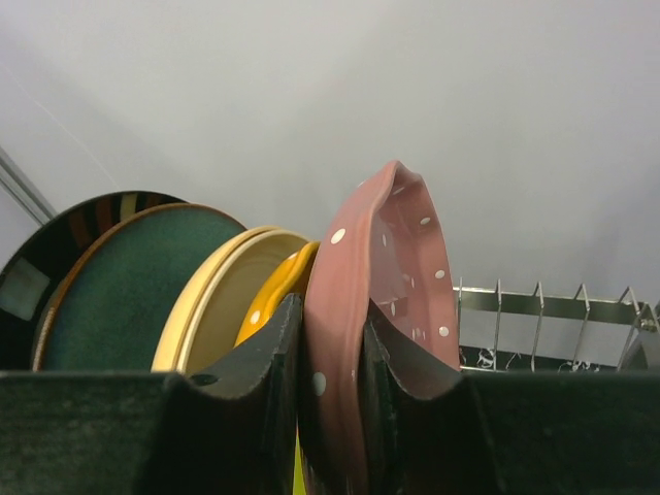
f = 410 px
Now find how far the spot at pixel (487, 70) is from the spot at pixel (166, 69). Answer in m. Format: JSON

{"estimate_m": 0.35}

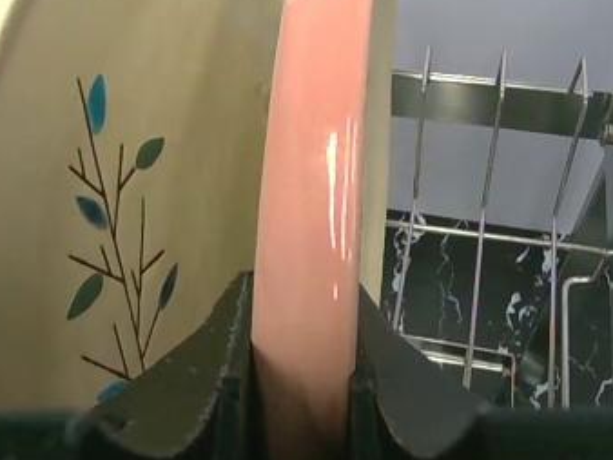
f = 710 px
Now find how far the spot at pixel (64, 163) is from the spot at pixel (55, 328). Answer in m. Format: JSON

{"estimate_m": 0.03}

